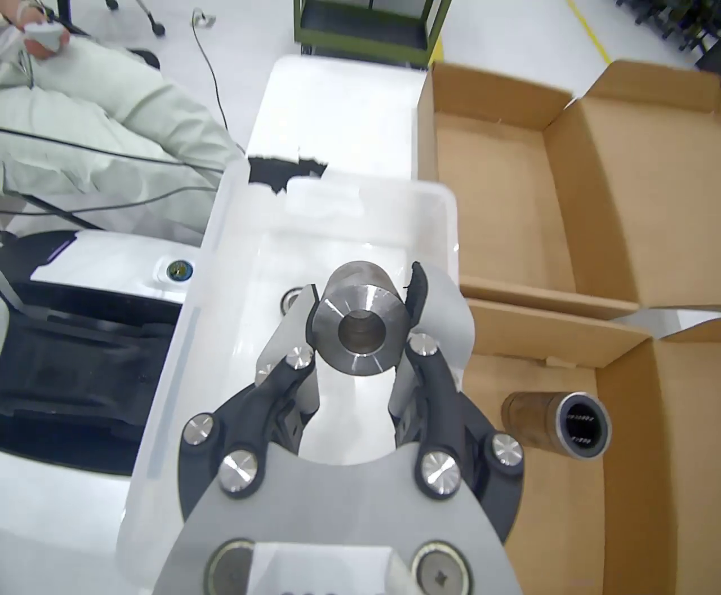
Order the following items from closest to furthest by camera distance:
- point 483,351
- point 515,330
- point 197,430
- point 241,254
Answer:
point 197,430
point 515,330
point 483,351
point 241,254

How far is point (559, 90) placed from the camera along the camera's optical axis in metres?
0.340

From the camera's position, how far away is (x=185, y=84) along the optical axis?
1181 mm

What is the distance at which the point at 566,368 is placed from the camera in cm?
27.6

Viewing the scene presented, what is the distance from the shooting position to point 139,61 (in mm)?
539

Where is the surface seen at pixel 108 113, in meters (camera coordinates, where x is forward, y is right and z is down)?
(0.521, -0.498, -0.355)

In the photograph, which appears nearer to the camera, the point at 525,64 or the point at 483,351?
the point at 483,351

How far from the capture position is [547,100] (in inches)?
13.95

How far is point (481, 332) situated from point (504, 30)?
2.400 m

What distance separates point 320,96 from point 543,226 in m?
0.365

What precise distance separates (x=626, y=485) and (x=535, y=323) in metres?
0.182

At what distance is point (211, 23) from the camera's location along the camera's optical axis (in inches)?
53.59

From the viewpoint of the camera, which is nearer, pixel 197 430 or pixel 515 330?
pixel 197 430

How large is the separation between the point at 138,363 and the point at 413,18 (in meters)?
1.893

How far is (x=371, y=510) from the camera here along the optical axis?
52mm

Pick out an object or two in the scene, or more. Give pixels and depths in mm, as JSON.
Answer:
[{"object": "steel sleeve", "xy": [361, 330], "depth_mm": 109}]

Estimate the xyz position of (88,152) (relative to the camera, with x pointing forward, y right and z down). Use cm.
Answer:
(45.7, -47.4, -23.9)

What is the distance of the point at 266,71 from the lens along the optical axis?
126.0 cm
